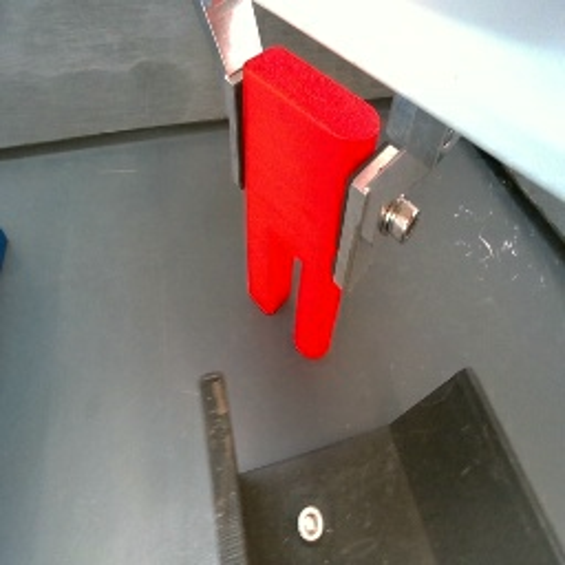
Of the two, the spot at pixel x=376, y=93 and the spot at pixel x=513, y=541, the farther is the spot at pixel x=376, y=93.
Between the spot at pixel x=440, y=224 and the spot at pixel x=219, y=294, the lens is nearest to the spot at pixel x=219, y=294.
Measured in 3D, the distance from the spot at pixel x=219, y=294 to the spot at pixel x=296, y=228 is 8.2 cm.
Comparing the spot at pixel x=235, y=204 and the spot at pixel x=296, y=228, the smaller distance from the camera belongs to the spot at pixel x=296, y=228.
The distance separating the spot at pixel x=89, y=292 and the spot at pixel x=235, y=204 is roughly 10.0 cm.
